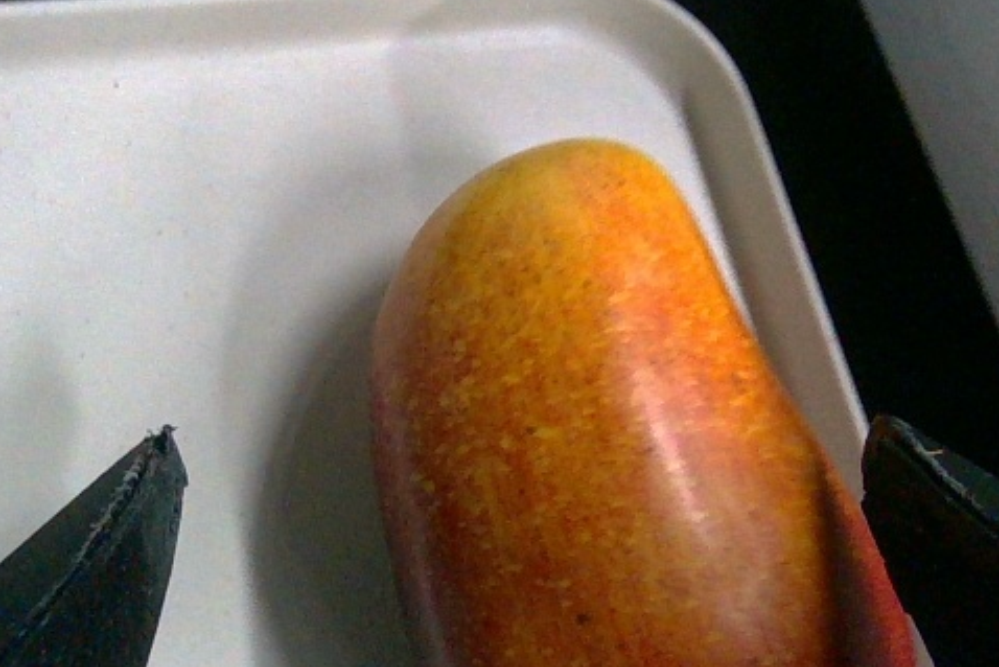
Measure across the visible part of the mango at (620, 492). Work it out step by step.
True span ≈ 5.1 cm
Edge pixels: (405, 585), (802, 414)
Span in pixels = sqrt((802 - 405)^2 + (585 - 414)^2) = 432 px
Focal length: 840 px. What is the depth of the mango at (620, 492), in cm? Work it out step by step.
Depth = focal length * true span / span in pixels = 840 * 5.1 / 432 = 9.9 cm
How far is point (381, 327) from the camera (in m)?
0.112
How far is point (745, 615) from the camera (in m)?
0.086
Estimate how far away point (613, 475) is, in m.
0.088
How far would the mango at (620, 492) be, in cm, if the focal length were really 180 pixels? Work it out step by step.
Depth = focal length * true span / span in pixels = 180 * 5.1 / 432 = 2.1 cm
